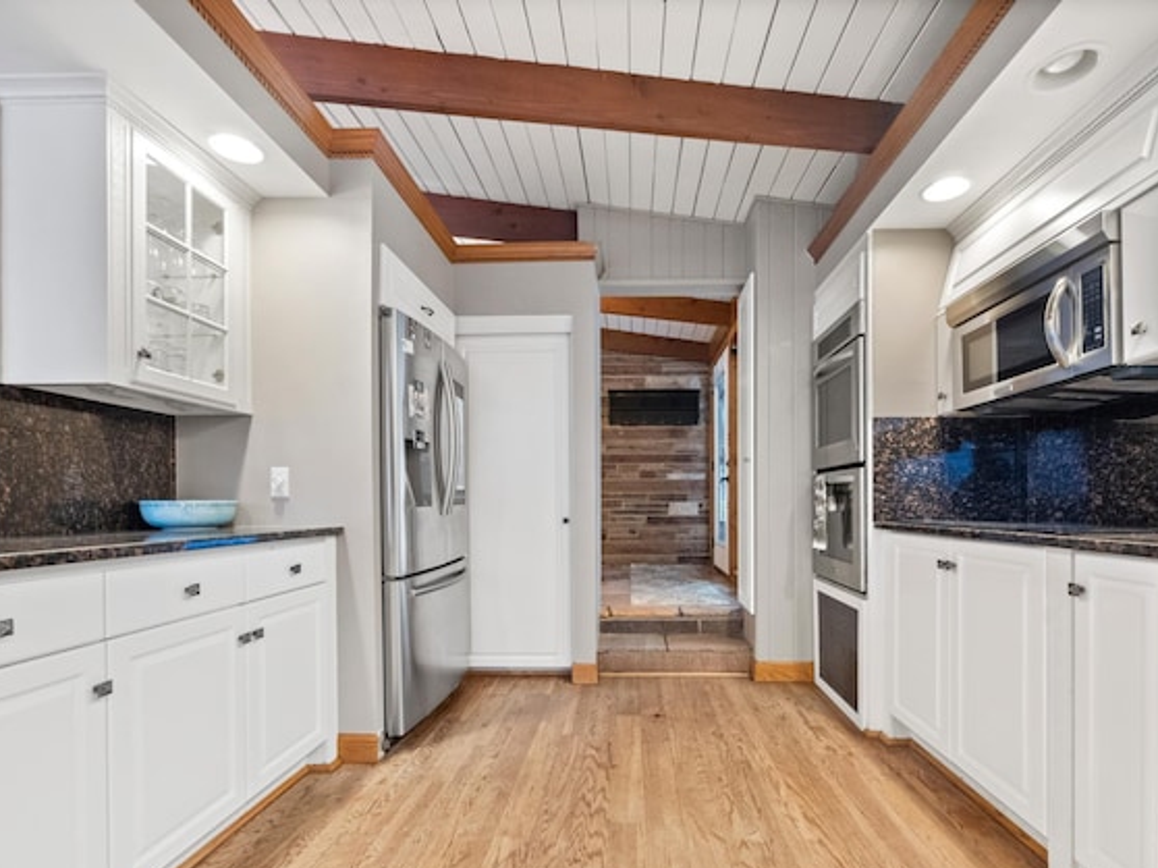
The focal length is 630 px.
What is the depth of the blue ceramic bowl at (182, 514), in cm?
206.2
